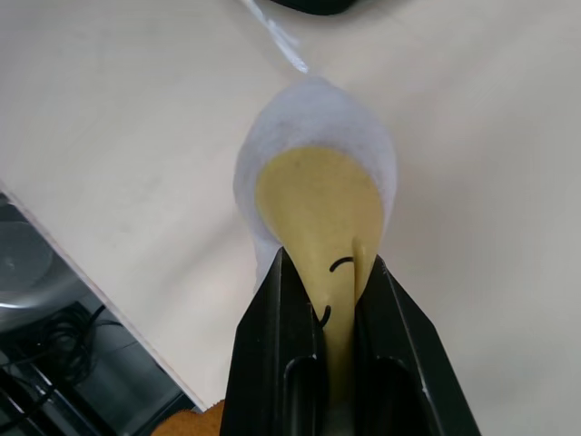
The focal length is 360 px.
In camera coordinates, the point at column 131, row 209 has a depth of 19.3 cm.
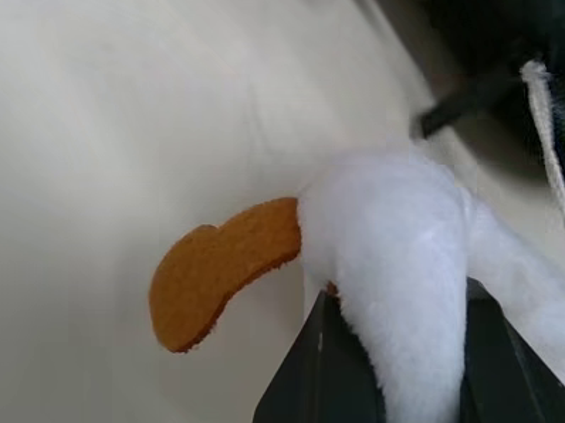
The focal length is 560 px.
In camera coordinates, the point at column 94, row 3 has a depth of 13.2 cm.
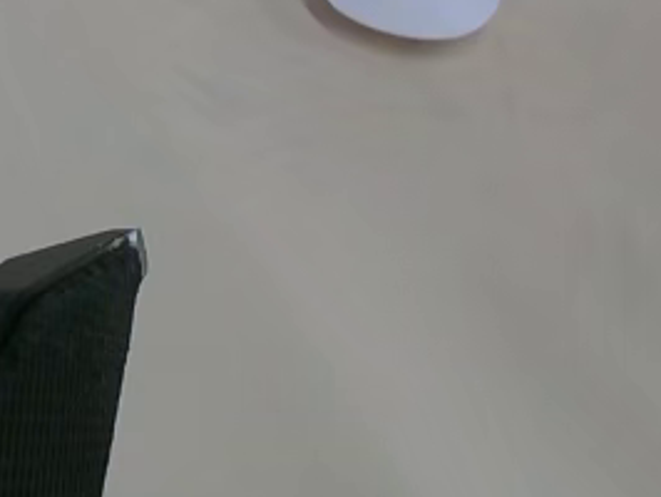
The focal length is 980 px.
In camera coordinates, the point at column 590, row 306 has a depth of 20.4 cm.
